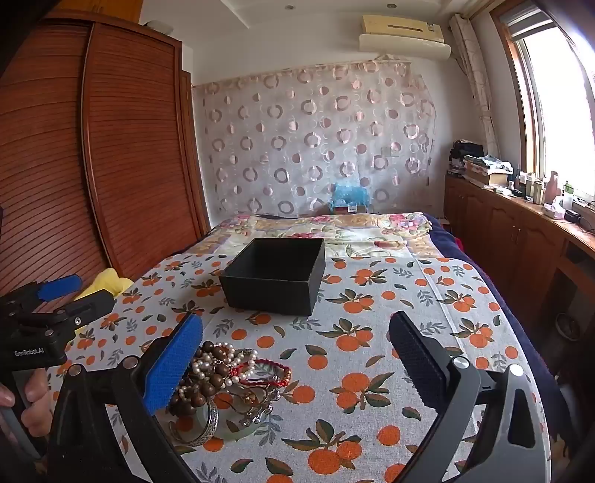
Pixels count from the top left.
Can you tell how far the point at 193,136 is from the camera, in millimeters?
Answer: 2051 millimeters
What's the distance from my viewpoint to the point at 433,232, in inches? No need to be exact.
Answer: 46 inches
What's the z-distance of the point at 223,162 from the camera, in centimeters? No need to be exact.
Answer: 219 centimeters
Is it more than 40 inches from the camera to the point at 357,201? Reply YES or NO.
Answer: YES
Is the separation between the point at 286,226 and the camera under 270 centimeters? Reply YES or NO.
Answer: YES
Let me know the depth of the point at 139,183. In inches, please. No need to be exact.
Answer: 36 inches
